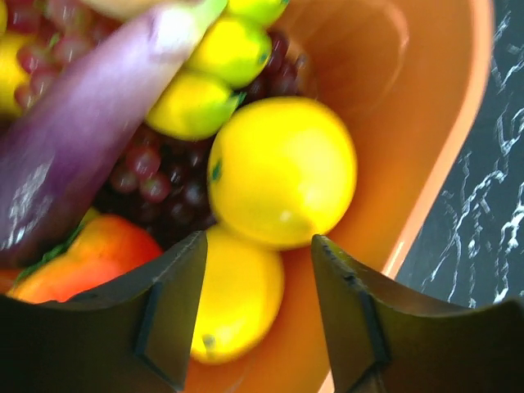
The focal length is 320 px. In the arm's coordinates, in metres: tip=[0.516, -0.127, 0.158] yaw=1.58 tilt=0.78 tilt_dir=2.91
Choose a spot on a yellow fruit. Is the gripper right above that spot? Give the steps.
Yellow fruit: pixel (282, 168)
Spot straight below the gripper: (256, 238)
Offset right in the image ≈ 0.008 m
Offset up in the image ≈ 0.034 m
Image right, in the arm's axes = (cos(yaw), sin(yaw)) = (cos(1.58), sin(1.58)) = (-0.009, 1.000)
Image up, in the arm's axes = (-sin(yaw), cos(yaw)) = (-1.000, -0.009)
Move = offset right × image right + offset up × image up = 0.008 × (-0.009, 1.000) + 0.034 × (-1.000, -0.009) = (-0.034, 0.008) m
Target = tip + move = (0.516, -0.127) + (-0.034, 0.008) = (0.482, -0.119) m
Length of the move = √((-0.034)² + 0.008²) = 0.035 m
Lined up (within 0.02 m)? 0.035 ≥ 0.02, so no
